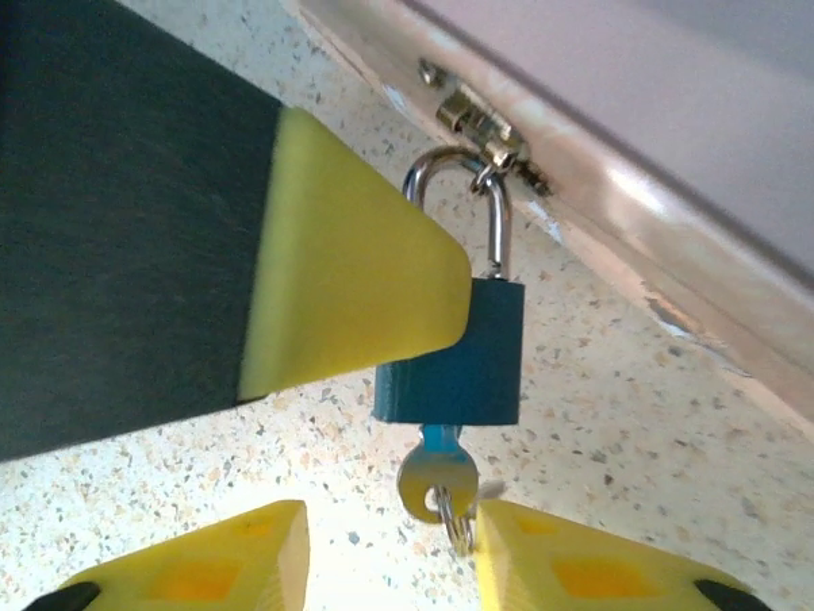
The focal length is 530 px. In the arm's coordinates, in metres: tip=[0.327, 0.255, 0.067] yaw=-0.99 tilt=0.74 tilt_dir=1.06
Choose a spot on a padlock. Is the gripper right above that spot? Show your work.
Padlock: at (464, 384)
Spot straight below the gripper: (420, 513)
Gap right in the picture: about 0.011 m
Gap up in the picture: about 0.025 m
Picture right, in the arm's axes = (cos(yaw), sin(yaw)) = (cos(-0.99), sin(-0.99)) = (0.549, -0.836)
Picture up, in the arm's axes = (-sin(yaw), cos(yaw)) = (0.836, 0.549)
Move = gap right * picture right + gap up * picture up = 0.011 * (0.549, -0.836) + 0.025 * (0.836, 0.549) = (0.027, 0.005) m
New position = tip + move = (0.327, 0.255) + (0.027, 0.005) = (0.354, 0.260) m
Distance to move = sqrt(0.027^2 + 0.005^2) = 0.027 m
Lined up (within 0.02 m)? 0.027 >= 0.02, so no
